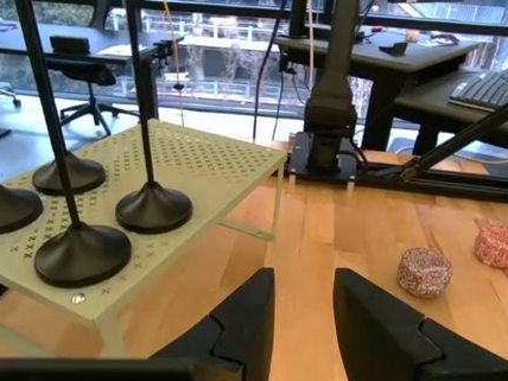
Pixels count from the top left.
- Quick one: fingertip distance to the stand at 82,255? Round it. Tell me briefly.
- The distance from the fingertips to the stand at 82,255 is 0.22m.
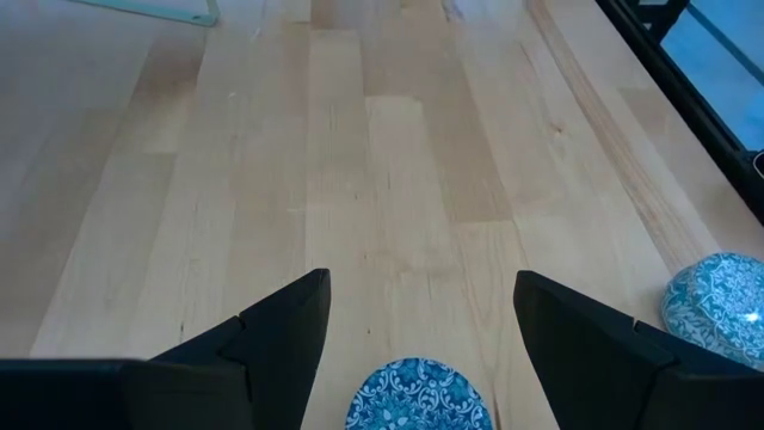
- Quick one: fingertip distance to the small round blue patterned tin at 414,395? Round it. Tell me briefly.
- The distance from the fingertips to the small round blue patterned tin at 414,395 is 0.08m.
